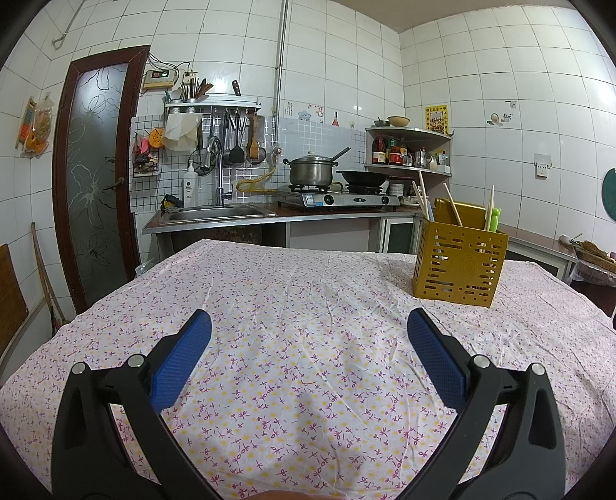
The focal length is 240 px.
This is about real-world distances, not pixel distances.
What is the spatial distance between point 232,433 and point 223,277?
0.291 metres

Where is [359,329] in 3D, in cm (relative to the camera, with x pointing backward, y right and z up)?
(-27.8, 6.4, -10.4)

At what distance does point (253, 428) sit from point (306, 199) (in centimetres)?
105.6

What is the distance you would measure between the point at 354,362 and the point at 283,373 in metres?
0.074

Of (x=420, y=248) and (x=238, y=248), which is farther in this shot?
(x=238, y=248)

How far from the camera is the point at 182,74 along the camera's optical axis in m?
1.028

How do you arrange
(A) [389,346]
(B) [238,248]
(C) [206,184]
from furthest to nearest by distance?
(C) [206,184], (B) [238,248], (A) [389,346]

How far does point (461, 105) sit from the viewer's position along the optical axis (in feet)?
4.671

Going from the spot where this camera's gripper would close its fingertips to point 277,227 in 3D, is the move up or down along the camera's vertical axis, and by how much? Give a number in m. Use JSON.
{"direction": "up", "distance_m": 0.123}

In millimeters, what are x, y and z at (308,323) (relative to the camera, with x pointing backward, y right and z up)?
(-287, 2, -97)

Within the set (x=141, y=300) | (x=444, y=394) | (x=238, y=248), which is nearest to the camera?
(x=444, y=394)

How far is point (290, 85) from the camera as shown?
1.405 metres

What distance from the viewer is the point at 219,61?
113.0 cm

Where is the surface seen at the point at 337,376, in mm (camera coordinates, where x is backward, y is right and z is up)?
(-203, 29, -126)

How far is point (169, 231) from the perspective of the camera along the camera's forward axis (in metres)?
0.793

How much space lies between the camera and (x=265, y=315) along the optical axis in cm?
29.6

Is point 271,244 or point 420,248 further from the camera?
point 271,244

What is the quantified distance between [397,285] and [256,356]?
0.922ft

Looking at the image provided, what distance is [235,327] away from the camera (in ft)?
0.865

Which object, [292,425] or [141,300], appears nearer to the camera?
[292,425]

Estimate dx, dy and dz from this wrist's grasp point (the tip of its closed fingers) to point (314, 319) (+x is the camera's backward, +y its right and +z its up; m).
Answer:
(-0.167, 0.009, -0.060)

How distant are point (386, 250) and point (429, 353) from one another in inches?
55.18

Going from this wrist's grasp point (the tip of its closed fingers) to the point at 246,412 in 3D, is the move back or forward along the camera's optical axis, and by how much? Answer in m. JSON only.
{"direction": "forward", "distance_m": 0.022}

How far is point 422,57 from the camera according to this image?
1.573 m

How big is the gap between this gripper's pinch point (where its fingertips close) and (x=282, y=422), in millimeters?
107

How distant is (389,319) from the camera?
0.976 ft

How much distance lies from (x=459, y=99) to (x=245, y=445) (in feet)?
7.610
